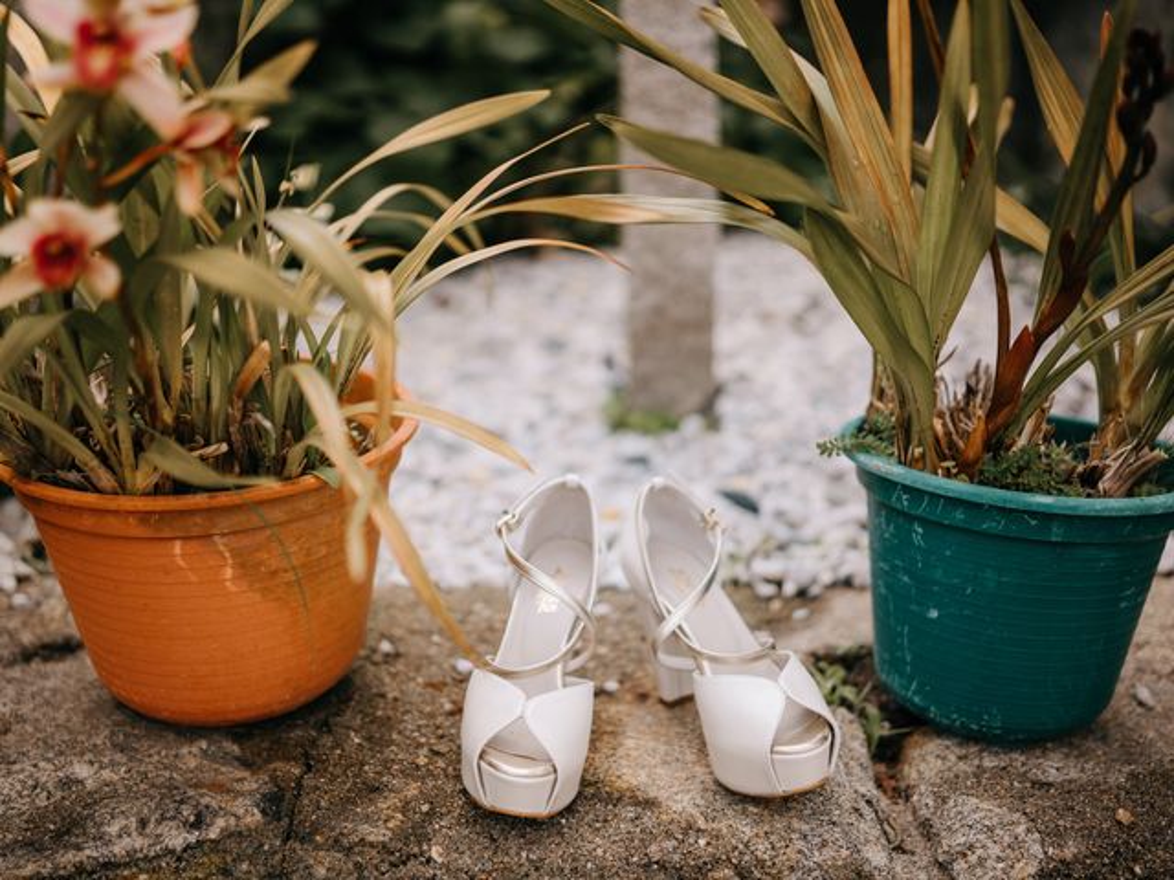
[INFO] the white high-heeled sandal at (538,662) measured width: 7.2 cm
[INFO] distance the long green leaf at (653,213) to the pair of white bridal shoes at (685,653): 33.6 cm
[INFO] width of the pair of white bridal shoes: 24.1 cm
[INFO] the shoe insole at (538,646) → the crossed shoe strap at (556,593) length: 7.7 cm
